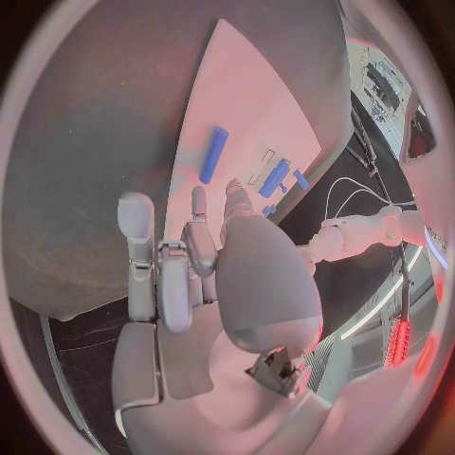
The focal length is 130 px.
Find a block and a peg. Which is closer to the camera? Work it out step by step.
Block: pixel (275, 176), depth ~ 19.1 cm
Peg: pixel (212, 154), depth ~ 11.2 cm
Compare the depths: 11.2 < 19.1
Answer: peg
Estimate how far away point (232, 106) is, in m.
0.097
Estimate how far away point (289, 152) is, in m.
0.202
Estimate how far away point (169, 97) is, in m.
0.070
